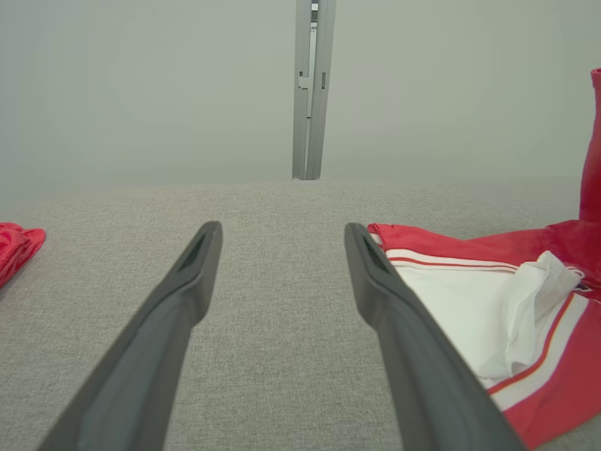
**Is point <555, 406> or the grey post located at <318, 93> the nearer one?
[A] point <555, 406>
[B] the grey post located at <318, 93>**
A

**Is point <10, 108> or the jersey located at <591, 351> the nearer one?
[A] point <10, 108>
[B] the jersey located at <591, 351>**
B

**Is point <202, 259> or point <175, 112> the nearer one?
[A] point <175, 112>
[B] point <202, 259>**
B

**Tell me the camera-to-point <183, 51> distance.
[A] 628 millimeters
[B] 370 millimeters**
A

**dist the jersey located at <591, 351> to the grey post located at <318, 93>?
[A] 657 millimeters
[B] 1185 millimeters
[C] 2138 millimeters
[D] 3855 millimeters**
A

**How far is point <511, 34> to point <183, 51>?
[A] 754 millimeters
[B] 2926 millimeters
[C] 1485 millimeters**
A

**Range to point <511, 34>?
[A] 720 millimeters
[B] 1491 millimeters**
A

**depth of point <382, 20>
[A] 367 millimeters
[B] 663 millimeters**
B

